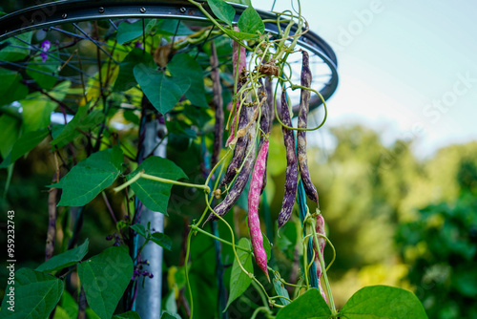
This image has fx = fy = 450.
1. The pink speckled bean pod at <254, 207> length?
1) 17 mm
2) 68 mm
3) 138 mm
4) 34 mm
3)
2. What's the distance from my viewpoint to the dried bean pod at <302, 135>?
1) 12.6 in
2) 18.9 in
2)
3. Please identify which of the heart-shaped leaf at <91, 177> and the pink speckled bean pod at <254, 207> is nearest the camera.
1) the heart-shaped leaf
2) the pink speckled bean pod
2)
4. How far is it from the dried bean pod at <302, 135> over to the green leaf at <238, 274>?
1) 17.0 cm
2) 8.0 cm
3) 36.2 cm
1)
